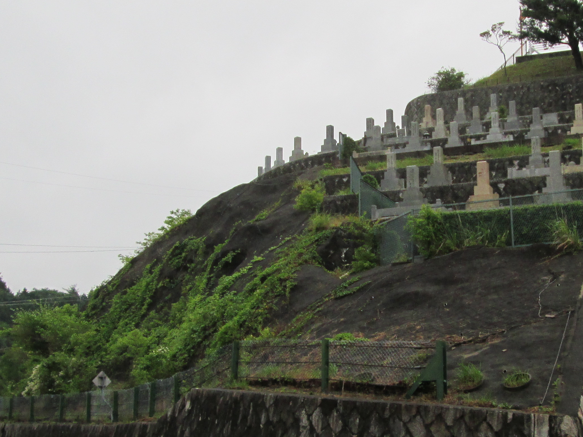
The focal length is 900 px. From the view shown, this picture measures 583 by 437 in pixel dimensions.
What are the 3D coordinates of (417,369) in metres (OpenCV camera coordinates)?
(2.05, 2.45, 14.39)

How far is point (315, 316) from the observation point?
70.9 feet

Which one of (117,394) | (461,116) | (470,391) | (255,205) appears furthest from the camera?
(461,116)

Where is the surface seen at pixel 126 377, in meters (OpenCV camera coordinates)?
(-5.78, 5.64, 32.28)

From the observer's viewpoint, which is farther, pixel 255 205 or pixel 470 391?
pixel 255 205

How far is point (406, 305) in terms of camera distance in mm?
19194

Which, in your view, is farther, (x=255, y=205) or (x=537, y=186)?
(x=255, y=205)

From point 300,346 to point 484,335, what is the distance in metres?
3.41

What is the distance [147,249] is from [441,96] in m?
20.1

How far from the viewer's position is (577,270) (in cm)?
1780

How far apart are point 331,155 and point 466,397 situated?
94.6 ft

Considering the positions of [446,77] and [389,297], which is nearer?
[389,297]

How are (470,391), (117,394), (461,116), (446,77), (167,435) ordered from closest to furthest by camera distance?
(470,391)
(167,435)
(117,394)
(461,116)
(446,77)

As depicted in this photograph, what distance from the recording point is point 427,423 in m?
13.4

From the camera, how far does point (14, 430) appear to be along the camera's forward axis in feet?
109

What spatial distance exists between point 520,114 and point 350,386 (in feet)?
118

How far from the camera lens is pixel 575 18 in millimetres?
51635

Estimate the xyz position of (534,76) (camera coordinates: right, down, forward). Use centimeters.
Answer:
(1461, -854, 5353)

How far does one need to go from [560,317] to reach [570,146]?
54.9ft

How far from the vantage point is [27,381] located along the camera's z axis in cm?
3818

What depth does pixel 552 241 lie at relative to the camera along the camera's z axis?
19.3 m

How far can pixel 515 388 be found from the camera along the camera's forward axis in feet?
44.4

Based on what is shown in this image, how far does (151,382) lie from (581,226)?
1145 centimetres
